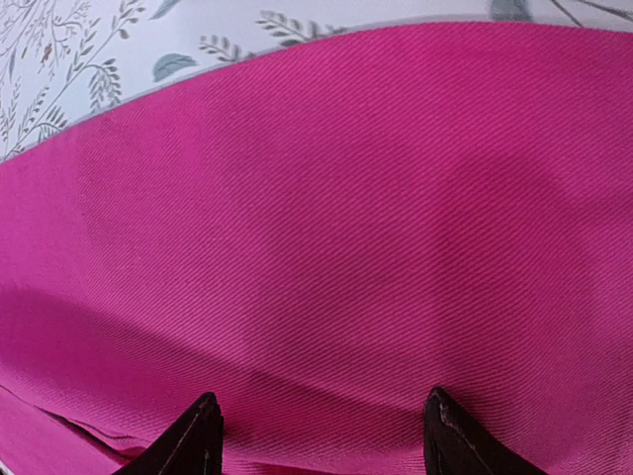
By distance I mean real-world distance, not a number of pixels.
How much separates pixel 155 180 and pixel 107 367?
81 millimetres

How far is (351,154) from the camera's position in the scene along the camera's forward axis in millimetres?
92

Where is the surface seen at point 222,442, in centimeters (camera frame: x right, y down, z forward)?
(-3.1, 6.6, 9.1)

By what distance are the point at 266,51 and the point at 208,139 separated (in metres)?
0.03

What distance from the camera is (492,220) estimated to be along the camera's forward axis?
0.270 ft

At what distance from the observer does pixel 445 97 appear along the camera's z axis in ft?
0.27

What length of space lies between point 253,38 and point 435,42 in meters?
0.06

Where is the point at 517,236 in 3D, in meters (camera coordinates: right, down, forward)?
(0.054, 0.000, 0.080)

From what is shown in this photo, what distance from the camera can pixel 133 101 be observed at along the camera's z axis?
0.11m

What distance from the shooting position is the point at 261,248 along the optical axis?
10.1cm

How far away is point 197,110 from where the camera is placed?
0.341 feet

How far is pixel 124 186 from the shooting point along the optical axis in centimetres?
11.5

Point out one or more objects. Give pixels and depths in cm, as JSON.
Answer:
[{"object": "pink cloth", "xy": [326, 228], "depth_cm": 9.5}]

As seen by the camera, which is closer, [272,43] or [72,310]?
[272,43]

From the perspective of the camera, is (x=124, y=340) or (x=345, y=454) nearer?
(x=345, y=454)

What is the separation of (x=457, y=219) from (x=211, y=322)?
0.274ft

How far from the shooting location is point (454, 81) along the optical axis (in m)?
0.08

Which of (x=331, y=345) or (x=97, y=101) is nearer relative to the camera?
(x=331, y=345)
